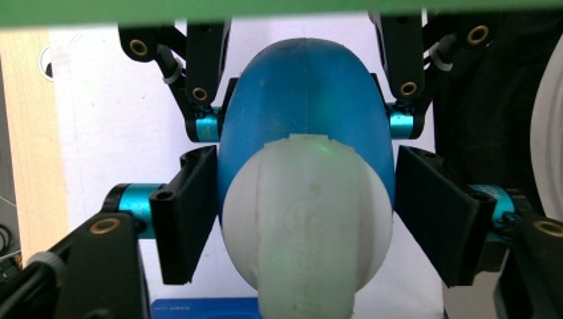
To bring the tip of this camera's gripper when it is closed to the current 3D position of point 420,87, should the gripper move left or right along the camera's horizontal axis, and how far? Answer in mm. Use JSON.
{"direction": "right", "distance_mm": 33}

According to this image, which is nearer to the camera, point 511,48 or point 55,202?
point 511,48

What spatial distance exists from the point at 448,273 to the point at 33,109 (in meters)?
0.54

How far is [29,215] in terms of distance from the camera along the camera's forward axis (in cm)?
42.0

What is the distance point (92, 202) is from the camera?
0.40m

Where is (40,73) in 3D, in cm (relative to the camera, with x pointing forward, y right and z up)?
(41.4, -34.9, 12.4)

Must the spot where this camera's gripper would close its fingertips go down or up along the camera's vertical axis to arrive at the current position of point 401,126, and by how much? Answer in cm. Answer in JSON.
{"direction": "up", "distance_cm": 1.9}

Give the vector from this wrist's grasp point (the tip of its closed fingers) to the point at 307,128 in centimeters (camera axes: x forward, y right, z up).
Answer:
(-3.7, -0.3, 1.6)

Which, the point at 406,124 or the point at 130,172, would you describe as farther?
the point at 130,172

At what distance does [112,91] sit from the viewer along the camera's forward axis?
0.39 meters

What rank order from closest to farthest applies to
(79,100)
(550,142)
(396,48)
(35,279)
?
(35,279)
(396,48)
(550,142)
(79,100)

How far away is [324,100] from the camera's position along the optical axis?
0.261 feet

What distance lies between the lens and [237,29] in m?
0.38

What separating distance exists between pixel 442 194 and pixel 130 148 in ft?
1.32

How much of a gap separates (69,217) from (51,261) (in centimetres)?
42.2

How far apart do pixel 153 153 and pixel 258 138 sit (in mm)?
353

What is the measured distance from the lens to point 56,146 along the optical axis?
1.363ft

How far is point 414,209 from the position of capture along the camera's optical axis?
90mm

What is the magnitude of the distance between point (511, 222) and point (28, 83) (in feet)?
1.84

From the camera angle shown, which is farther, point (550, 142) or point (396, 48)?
point (550, 142)

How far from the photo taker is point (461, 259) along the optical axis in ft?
0.23

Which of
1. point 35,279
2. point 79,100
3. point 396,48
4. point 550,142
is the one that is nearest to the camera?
point 35,279

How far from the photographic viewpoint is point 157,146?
388mm

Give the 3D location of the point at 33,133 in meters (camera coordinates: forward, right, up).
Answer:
(0.417, -0.361, 0.038)

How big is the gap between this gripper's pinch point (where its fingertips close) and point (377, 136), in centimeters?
3.9

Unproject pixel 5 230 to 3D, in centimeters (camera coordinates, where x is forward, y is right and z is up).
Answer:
(107.9, -103.9, -26.7)

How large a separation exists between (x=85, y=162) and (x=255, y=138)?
41.1cm
